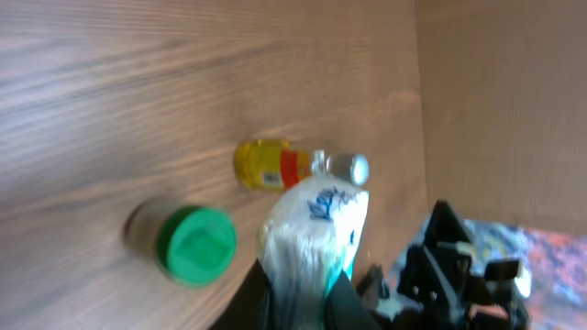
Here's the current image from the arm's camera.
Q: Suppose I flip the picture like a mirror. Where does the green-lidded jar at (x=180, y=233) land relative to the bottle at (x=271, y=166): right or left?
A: Right
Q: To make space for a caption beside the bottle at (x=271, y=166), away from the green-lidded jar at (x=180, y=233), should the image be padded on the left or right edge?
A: Right
